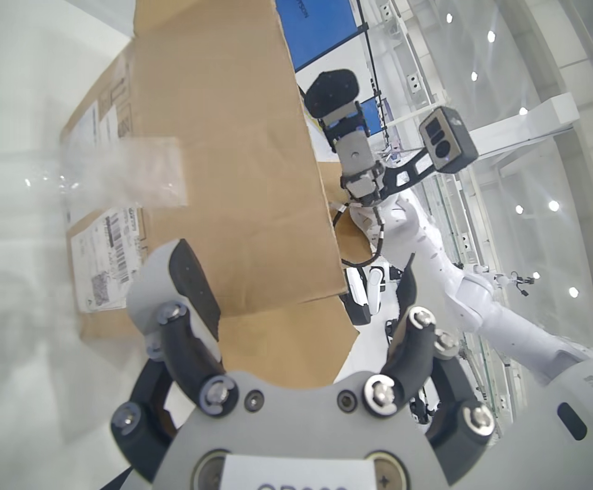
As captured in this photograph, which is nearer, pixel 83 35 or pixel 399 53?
pixel 83 35

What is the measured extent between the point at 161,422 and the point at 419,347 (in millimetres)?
86

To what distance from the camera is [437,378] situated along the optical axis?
0.077 m

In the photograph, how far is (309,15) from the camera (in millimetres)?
2010

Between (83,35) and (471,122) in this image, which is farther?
(471,122)

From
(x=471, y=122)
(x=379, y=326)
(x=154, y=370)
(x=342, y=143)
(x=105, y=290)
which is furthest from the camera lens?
(x=471, y=122)

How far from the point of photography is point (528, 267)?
15.597ft

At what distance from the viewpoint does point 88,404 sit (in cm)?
20.1

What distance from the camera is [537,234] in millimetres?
4510

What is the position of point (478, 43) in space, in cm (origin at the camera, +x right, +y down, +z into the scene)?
(353.2, -404.4, 395.6)

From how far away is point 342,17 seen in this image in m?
2.079

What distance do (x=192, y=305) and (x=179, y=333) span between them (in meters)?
0.013

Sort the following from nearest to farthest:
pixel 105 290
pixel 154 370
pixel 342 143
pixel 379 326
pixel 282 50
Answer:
pixel 154 370 < pixel 282 50 < pixel 105 290 < pixel 342 143 < pixel 379 326

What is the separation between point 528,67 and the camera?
10.689 feet

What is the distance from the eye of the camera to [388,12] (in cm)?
424.9

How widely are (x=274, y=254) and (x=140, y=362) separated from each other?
254 millimetres

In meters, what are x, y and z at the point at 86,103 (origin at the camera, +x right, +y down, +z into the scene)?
(-0.207, -0.136, 0.195)

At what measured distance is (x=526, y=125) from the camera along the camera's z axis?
342.8 cm

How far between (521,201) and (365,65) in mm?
4713

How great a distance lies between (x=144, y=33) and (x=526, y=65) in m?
5.839

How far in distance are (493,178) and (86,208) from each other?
6.817 m

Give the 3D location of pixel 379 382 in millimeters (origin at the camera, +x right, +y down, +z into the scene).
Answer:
(22, 39, 61)

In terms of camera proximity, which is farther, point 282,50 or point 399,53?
point 399,53
